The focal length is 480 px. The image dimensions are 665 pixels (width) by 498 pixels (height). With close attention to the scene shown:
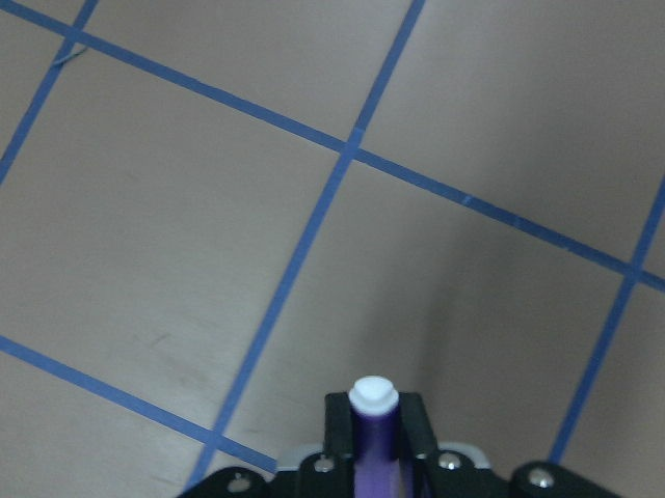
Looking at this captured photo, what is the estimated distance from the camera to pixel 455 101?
15.21 inches

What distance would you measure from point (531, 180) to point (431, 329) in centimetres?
14.3

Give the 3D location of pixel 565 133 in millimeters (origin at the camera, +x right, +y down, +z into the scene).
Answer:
(184, -92, 386)

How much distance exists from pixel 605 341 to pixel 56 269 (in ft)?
1.40

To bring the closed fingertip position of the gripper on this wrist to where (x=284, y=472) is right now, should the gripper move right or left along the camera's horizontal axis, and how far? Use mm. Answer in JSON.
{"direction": "left", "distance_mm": 25}

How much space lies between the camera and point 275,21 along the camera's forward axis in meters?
0.39

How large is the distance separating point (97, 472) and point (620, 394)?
401 millimetres

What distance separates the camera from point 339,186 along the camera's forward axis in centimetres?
37.9

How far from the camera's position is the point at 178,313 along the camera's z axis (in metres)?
0.37

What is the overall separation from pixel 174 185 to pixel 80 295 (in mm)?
110

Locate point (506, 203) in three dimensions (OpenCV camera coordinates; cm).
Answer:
(13.4, -3.5, 38.0)

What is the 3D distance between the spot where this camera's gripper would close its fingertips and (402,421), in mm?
24

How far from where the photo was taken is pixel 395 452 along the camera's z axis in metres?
0.15

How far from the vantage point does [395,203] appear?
1.243 feet

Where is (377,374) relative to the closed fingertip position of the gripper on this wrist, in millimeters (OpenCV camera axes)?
(19, 38, 207)

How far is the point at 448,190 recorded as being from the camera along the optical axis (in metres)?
0.38

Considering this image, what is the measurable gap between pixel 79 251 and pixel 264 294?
0.15m

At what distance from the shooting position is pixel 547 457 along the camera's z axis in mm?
365

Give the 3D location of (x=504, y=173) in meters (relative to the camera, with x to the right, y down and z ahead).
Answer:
(0.133, -0.059, 0.382)

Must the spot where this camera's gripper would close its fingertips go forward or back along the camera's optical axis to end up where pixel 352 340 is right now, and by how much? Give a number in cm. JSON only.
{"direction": "forward", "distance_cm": 20.9}

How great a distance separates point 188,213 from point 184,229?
13mm

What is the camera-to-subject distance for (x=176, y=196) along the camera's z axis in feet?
1.23
